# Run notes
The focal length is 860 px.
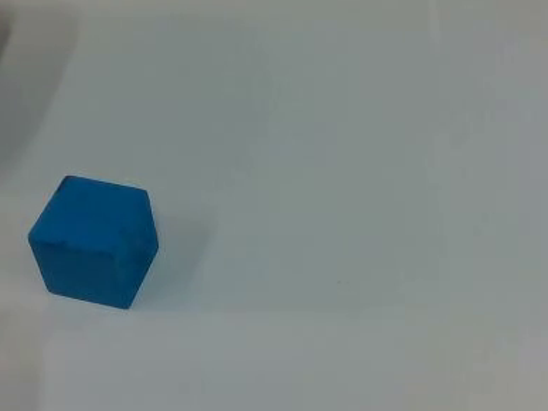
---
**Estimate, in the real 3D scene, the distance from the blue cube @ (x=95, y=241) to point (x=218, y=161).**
around 13.1 cm

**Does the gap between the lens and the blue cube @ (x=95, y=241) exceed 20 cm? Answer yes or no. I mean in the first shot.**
yes

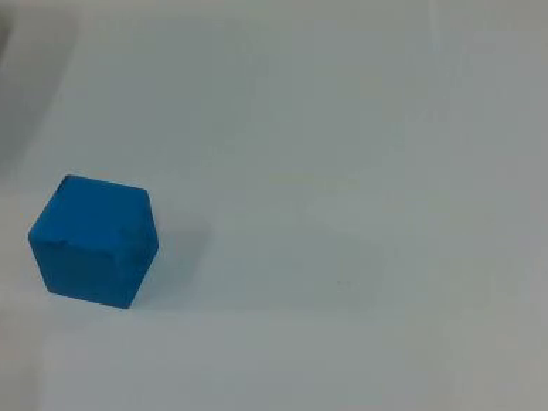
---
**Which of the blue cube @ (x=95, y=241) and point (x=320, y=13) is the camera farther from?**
point (x=320, y=13)

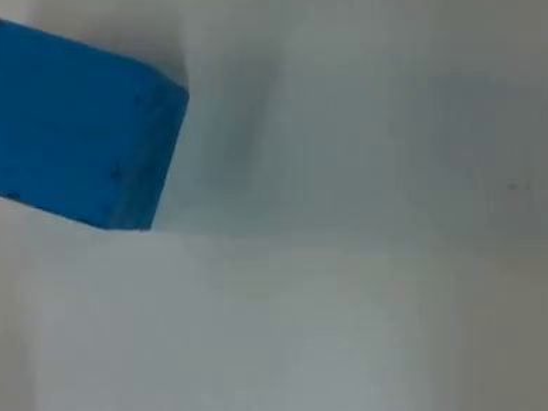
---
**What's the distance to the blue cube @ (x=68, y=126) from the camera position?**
around 24.1 cm

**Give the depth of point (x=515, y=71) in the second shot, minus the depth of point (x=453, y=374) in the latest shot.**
33.6 cm

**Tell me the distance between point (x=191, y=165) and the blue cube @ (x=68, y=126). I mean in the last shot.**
around 5.4 cm

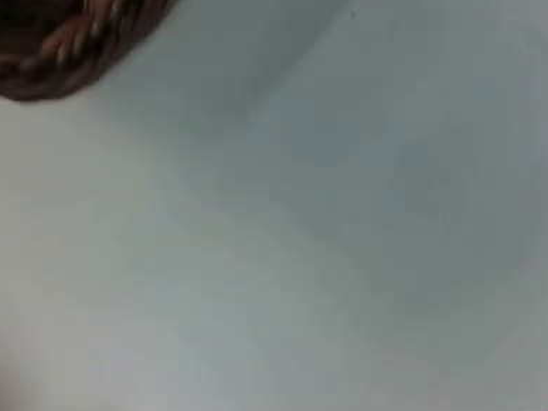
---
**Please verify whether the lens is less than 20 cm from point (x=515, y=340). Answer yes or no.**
no

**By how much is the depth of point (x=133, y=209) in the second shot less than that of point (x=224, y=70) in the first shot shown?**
15.6 cm

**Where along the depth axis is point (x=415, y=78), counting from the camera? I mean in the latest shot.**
around 35.6 cm

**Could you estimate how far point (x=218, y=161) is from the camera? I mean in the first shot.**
around 55.6 cm

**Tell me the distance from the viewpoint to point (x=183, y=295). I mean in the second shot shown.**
around 48.2 cm

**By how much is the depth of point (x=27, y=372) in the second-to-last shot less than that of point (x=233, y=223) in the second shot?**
22.9 cm

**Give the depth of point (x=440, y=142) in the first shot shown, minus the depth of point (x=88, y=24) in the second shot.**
-10.3 cm

